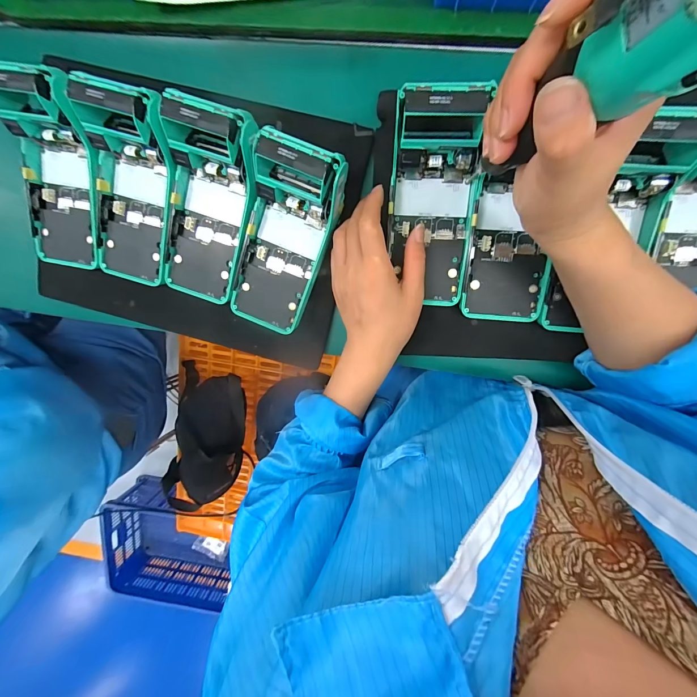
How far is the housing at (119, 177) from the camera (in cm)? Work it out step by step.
Endpoints: (109, 80), (149, 285)
Real size ≈ 19.9 cm
Size in pixels = √((149 − 109)² + (285 − 80)²) = 209 px
Focal length ≈ 320 px
Distance = focal length × real size / size in pixels = 320 × 19.9 / 209 = 30.5 cm
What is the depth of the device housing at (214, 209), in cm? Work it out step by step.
Endpoints: (207, 101), (207, 301)
Real size ≈ 18.7 cm
Size in pixels = 301 − 101 = 200 px
Distance = focal length × real size / size in pixels = 320 × 18.7 / 200 = 29.9 cm
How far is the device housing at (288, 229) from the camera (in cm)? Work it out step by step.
Endpoints: (301, 139), (274, 331)
Real size ≈ 18.0 cm
Size in pixels = √((301 − 274)² + (331 − 139)²) = 194 px
Distance = focal length × real size / size in pixels = 320 × 18.0 / 194 = 29.7 cm
